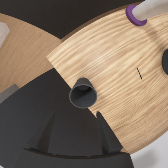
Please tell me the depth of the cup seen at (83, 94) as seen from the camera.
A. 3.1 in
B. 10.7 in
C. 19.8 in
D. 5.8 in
B
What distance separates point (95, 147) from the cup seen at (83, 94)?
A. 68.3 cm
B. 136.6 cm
A
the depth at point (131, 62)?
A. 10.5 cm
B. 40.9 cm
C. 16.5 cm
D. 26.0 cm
D
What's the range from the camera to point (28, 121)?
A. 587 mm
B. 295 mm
B
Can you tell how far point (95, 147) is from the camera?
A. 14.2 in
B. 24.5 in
B
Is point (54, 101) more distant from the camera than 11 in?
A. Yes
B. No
A
